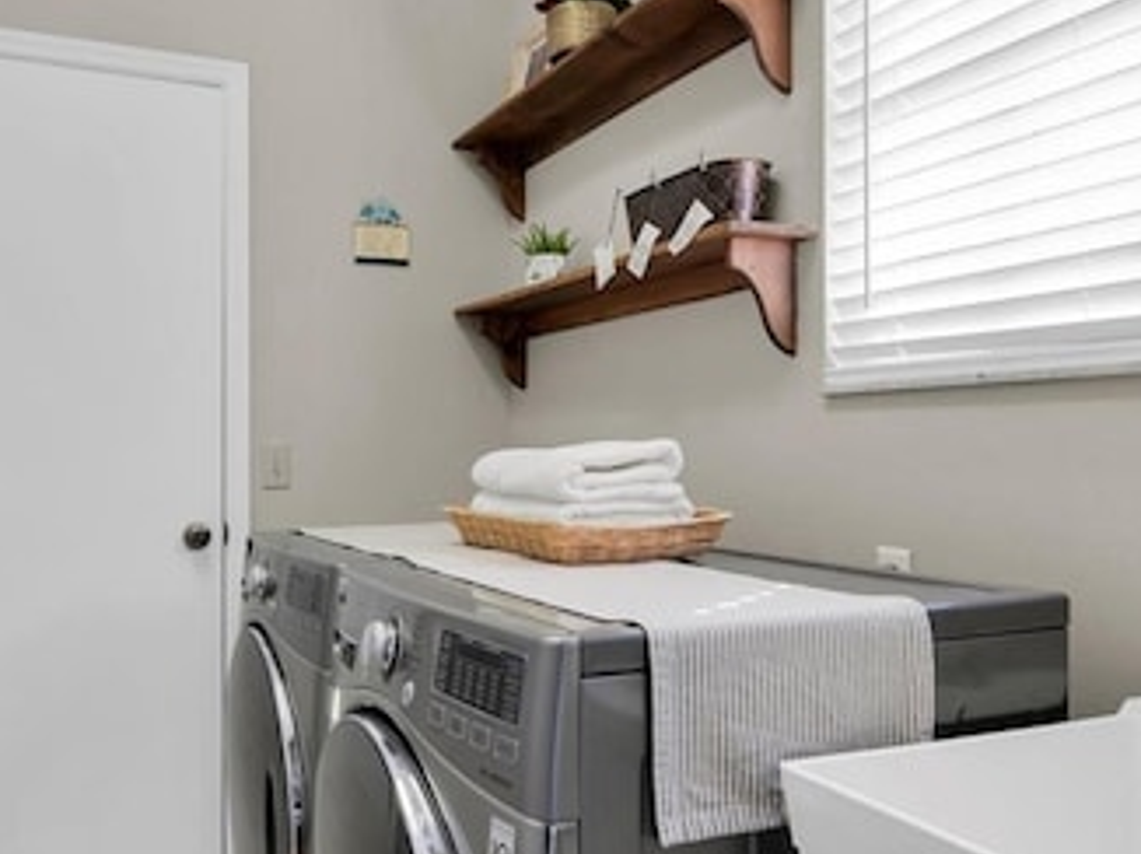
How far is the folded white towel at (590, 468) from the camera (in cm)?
155.1
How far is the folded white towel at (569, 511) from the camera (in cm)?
153.7
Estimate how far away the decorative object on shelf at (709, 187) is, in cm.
185.8
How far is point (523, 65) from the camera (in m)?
2.568
